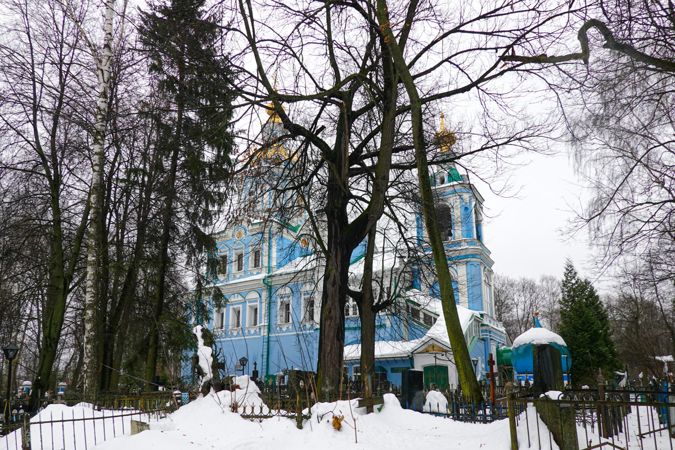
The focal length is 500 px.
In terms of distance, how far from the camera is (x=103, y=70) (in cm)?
1341

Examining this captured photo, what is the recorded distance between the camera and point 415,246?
14.4m

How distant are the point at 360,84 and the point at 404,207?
553 centimetres

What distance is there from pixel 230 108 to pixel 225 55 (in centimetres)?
99

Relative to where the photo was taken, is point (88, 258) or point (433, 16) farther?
point (88, 258)

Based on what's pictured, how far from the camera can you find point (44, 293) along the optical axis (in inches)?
556

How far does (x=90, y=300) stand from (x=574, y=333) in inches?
1227

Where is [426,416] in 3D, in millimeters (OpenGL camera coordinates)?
(1511, -3271, -8570)

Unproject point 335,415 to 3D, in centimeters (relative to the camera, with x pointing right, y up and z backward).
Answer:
(-3, -284, -748)

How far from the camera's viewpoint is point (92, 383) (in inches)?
454

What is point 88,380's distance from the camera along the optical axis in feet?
38.3

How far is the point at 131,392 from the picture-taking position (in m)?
13.9

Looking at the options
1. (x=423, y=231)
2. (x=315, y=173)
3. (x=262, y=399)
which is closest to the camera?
(x=262, y=399)

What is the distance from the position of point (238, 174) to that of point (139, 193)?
7183 mm

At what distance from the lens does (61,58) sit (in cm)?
1442

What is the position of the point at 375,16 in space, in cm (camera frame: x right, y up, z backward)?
(84, 465, -1117)

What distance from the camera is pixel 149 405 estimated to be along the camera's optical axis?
952 cm

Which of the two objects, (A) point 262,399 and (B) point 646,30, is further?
(A) point 262,399

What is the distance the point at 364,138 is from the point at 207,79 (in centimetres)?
504

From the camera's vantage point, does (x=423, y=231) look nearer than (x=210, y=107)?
No

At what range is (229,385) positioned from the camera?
8.73 m

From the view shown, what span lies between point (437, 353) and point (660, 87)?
18.2 m

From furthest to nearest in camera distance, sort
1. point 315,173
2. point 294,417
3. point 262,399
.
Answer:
point 315,173, point 262,399, point 294,417
